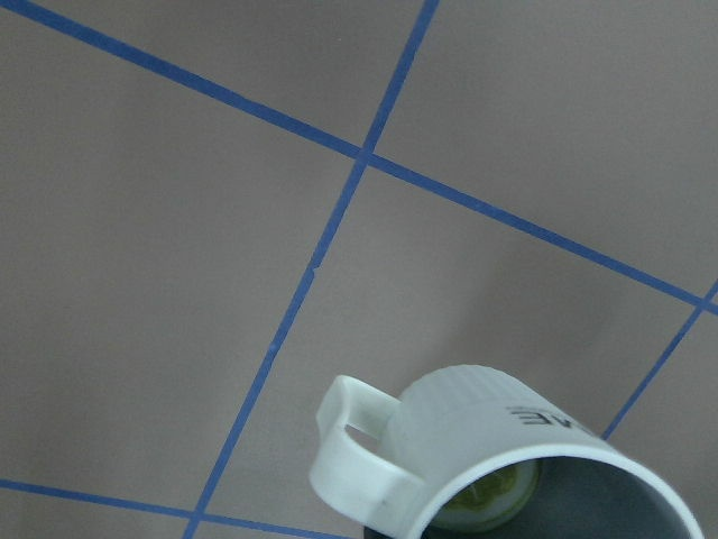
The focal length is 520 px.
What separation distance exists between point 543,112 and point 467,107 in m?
0.07

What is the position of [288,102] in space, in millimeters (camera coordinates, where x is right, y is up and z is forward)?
(-51, 124, 382)

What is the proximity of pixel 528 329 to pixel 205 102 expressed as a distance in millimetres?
353

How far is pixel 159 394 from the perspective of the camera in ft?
1.51

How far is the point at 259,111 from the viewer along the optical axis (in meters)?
0.38

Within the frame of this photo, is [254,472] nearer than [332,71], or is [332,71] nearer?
[332,71]

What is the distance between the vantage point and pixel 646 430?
1.956 feet

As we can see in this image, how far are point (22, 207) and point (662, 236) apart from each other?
0.54m

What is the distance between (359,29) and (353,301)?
0.22m

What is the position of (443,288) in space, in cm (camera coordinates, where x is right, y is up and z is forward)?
(7.6, -1.5, 47.0)

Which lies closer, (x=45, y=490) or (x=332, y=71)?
(x=332, y=71)

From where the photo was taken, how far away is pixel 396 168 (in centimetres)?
41.7

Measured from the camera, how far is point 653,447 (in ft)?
2.00

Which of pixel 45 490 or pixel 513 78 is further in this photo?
pixel 45 490

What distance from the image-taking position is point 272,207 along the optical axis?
41.1cm

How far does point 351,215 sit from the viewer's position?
1.397 ft

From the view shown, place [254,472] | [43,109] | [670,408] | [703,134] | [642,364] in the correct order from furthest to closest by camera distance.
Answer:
[670,408], [642,364], [254,472], [703,134], [43,109]

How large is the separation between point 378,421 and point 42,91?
316 millimetres

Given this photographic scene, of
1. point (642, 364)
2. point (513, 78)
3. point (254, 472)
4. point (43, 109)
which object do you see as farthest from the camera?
point (642, 364)

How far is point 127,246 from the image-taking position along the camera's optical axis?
0.40m

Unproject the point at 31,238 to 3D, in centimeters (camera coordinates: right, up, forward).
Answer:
(-24.5, 2.5, 38.9)

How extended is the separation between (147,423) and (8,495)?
148 mm

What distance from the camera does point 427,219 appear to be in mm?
440
